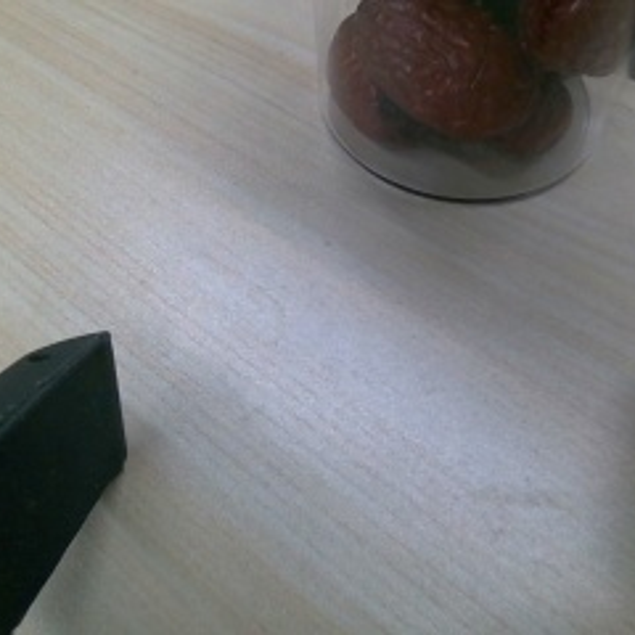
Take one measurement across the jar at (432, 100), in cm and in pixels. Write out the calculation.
Actual size ≈ 5.5 cm
Edge pixels: (326, 100), (609, 100)
Apparent size = 609 - 326 = 283 px
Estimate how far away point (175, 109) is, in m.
0.133
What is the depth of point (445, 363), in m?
0.104
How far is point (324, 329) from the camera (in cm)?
10.7
